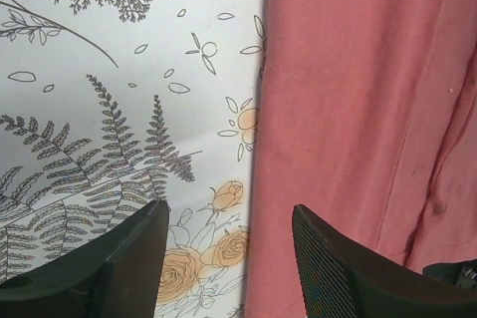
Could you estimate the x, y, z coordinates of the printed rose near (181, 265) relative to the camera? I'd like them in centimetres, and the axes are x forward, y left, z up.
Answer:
[21.8, 2.7, -5.7]
